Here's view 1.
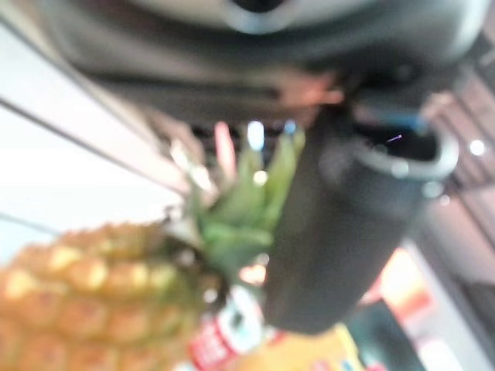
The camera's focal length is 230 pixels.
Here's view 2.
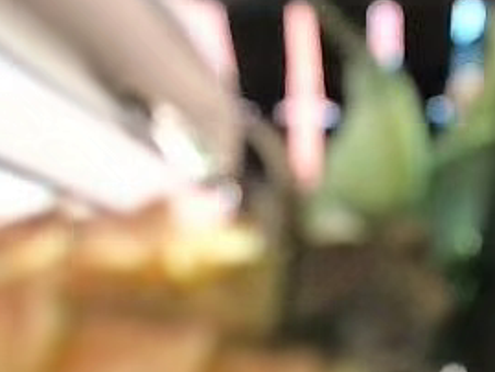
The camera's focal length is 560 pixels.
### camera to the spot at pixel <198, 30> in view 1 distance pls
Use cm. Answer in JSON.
{"estimate_cm": 4.0}

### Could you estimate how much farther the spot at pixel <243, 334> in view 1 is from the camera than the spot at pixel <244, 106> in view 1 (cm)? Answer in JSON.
{"estimate_cm": 18.6}

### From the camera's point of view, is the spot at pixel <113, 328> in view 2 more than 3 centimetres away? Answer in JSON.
{"estimate": true}

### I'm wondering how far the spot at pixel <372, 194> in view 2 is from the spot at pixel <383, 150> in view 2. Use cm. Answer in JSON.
{"estimate_cm": 0.7}

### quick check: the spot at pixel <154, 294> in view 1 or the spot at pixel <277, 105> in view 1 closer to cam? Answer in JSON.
{"estimate": "spot at pixel <277, 105> in view 1"}

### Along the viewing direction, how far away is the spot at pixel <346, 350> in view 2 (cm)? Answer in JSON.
{"estimate_cm": 7.7}

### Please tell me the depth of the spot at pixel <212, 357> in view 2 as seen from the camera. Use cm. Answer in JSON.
{"estimate_cm": 7.5}

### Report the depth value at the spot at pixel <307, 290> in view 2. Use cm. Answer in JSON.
{"estimate_cm": 8.2}

